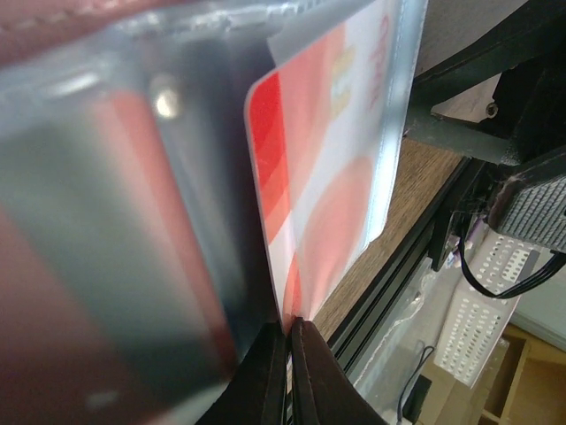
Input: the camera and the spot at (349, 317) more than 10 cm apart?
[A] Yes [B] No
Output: [A] Yes
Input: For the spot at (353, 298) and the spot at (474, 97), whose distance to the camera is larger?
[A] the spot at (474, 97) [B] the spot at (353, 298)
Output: [A] the spot at (474, 97)
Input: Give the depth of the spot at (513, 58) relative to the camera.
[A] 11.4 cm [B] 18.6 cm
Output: [A] 11.4 cm
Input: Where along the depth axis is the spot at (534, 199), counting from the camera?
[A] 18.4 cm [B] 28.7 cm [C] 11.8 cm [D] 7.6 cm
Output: [D] 7.6 cm
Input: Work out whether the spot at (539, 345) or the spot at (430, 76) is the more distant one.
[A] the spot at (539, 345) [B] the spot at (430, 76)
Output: [A] the spot at (539, 345)
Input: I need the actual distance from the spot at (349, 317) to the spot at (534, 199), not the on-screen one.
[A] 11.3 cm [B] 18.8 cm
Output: [A] 11.3 cm
